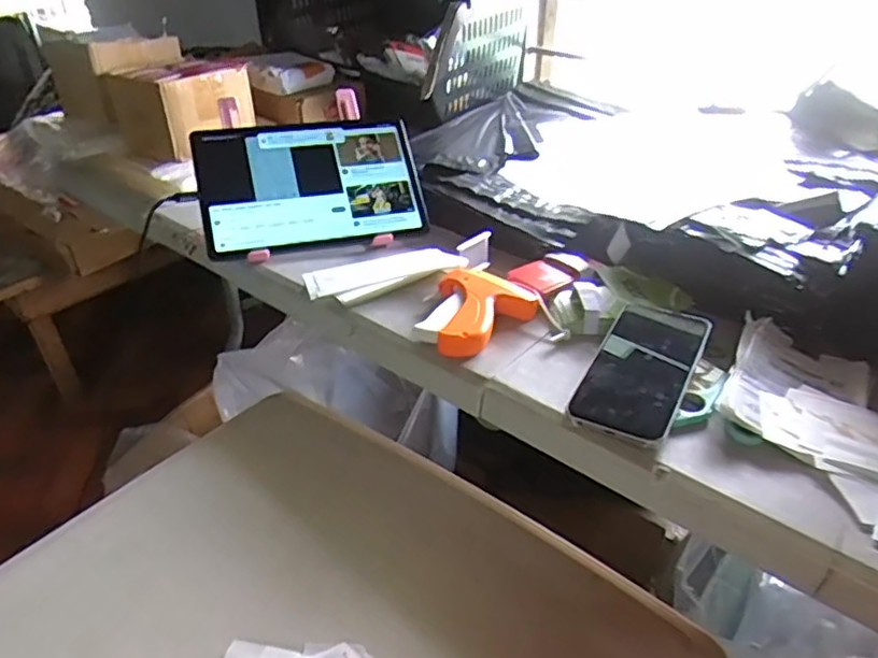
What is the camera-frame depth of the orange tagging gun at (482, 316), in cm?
62.5
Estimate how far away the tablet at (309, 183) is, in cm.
76.4
